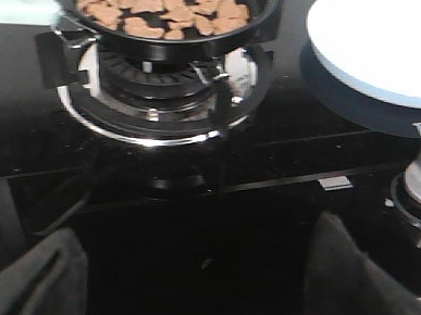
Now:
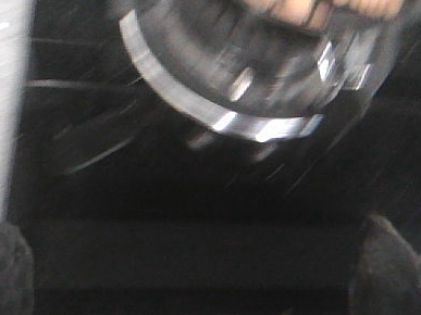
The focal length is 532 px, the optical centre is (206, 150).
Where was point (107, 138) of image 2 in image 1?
[53, 170]
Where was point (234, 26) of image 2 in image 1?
[137, 73]
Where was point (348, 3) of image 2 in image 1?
[213, 32]
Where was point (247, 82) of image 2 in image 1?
[157, 111]
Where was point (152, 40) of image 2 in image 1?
[80, 98]
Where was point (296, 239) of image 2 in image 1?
[215, 212]
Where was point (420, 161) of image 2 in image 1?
[310, 144]
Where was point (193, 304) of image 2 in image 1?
[133, 269]
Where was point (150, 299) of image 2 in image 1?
[97, 270]
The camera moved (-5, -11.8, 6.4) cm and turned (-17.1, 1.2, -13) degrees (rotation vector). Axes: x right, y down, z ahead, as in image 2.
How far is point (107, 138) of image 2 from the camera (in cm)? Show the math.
Same point in image 1: (53, 170)
Lens distortion: small
Corrected for the turn = (53, 170) rotated by (17.1, -1.2, 13) degrees = (52, -30)
Parallax in y = -30 − 138 = -168 px
Pixels from centre = -30 − 150 = -180 px
Depth = (focal length × move down − pixels from centre × move ahead) ÷ parallax = (532 × (-11.8) − (-180) × 6.4) ÷ (-168) = (-6277.6 − (-1152)) ÷ (-168) = -5125.6 ÷ (-168) = 30.5 cm
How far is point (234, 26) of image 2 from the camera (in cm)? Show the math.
Same point in image 1: (137, 73)
Lens distortion: small
Corrected for the turn = (137, 73) rotated by (17.1, -1.2, 13) degrees = (159, -118)
Parallax in y = -118 − 26 = -144 px
Pixels from centre = -118 − 150 = -268 px
Depth = (focal length × move down − pixels from centre × move ahead) ÷ parallax = (532 × (-11.8) − (-268) × 6.4) ÷ (-144) = (-6277.6 − (-1715.2)) ÷ (-144) = -4562.4 ÷ (-144) = 31.7 cm
